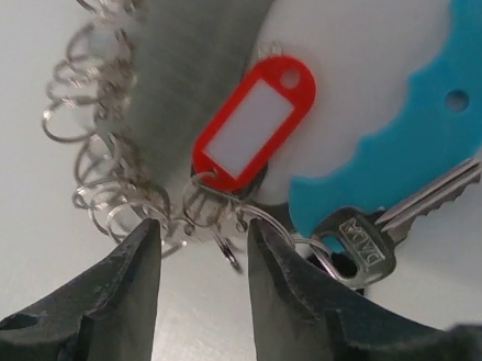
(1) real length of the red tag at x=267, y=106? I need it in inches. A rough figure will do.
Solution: Maybe 2 in.
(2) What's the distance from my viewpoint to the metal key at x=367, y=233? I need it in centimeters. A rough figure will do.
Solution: The depth is 14 cm.
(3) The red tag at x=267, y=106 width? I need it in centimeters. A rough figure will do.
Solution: My estimate is 2 cm.
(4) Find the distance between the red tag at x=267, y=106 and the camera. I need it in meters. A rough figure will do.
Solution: About 0.15 m.
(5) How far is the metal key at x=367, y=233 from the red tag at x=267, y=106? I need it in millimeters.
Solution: About 50 mm, straight-line.
